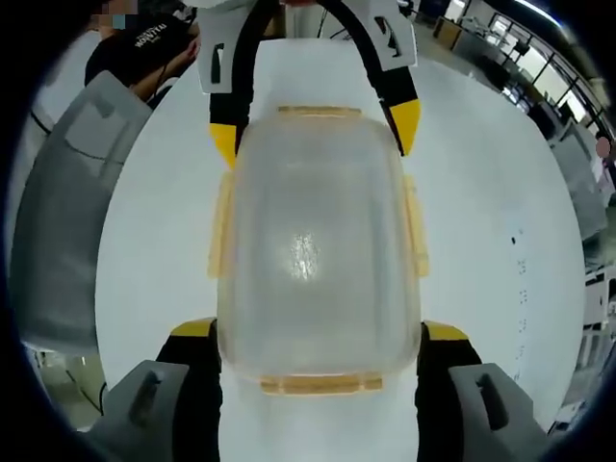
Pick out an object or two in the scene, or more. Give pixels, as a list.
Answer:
- grey chair (67,212)
- person (135,48)

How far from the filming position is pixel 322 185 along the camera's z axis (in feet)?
0.371

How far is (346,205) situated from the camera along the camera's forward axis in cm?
10.9

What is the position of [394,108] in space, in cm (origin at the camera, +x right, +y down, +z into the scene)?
(4.5, -7.3, 9.5)

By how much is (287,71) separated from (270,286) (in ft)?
1.114

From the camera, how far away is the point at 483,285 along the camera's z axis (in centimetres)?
16.8

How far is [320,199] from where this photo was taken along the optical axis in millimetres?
111

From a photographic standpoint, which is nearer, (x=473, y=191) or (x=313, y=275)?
(x=313, y=275)

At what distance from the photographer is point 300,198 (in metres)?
0.111

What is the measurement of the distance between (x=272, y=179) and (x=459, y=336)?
13.2cm

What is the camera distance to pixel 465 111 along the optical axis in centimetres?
25.8

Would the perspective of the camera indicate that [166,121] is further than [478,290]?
Yes

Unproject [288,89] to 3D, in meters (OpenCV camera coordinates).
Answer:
(-0.040, -0.212, 0.240)

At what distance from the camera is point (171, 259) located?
0.550 feet

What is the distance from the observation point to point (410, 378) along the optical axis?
0.142 m

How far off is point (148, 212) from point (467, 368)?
0.300 meters

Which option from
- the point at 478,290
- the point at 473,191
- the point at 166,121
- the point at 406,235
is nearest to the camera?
the point at 406,235

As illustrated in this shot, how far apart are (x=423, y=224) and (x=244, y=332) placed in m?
0.183
